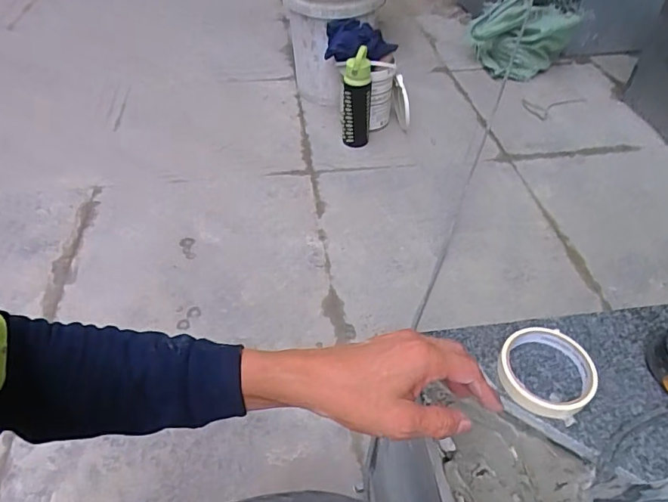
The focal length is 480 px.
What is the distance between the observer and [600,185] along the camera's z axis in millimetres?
1455

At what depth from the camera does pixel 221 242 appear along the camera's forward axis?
4.020ft

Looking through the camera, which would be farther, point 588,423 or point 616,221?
point 616,221

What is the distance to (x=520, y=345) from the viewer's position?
0.51 meters

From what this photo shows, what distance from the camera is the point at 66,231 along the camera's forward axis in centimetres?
124.8

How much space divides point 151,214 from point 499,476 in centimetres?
111.4

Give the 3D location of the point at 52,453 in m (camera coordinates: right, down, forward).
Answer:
(-0.484, 0.349, 0.829)

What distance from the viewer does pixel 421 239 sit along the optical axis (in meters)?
1.27

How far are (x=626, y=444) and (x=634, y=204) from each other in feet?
3.81

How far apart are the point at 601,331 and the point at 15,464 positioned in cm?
92.3

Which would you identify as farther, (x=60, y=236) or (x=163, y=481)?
(x=60, y=236)

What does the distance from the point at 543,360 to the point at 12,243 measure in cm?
126.0

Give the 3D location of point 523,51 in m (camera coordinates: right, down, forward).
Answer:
(0.749, -0.788, 1.907)

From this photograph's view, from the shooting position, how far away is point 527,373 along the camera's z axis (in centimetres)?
48.9

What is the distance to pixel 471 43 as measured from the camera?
210.2cm

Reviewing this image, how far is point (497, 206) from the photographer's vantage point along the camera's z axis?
1376 mm

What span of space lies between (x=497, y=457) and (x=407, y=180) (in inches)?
42.72

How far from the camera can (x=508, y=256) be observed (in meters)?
1.22

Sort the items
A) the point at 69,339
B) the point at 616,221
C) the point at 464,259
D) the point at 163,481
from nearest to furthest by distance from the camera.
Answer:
the point at 69,339
the point at 163,481
the point at 464,259
the point at 616,221

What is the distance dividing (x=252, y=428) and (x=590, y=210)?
1123mm

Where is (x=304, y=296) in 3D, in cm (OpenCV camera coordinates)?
(-6.9, 10.5, 111.1)

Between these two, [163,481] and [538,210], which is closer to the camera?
[163,481]

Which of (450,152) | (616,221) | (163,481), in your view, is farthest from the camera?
(450,152)
